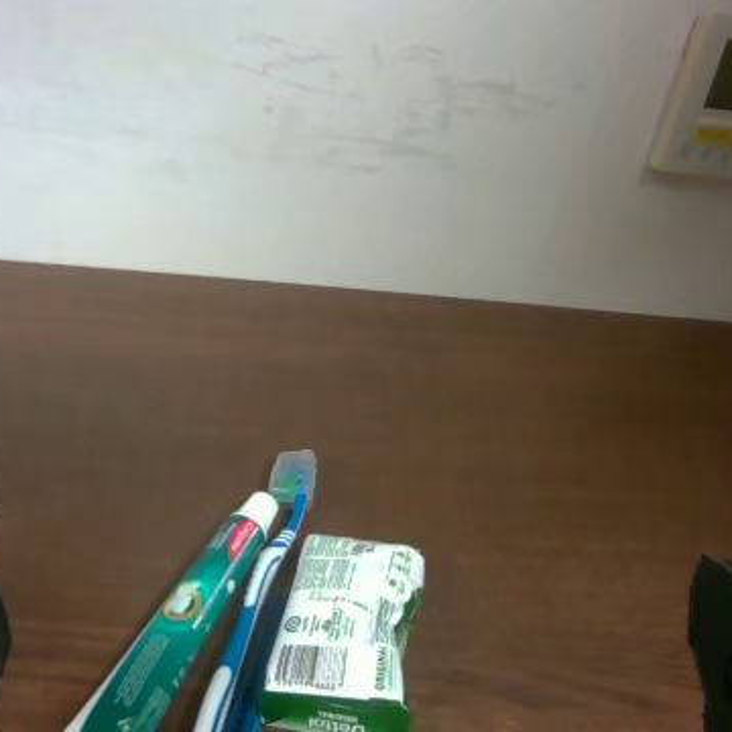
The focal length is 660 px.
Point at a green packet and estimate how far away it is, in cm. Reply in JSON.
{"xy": [334, 678], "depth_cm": 23.6}
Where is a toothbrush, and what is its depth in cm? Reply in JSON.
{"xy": [293, 476], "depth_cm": 36.0}
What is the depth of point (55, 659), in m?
0.265
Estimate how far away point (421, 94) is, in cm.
54.8
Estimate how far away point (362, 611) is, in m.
0.262
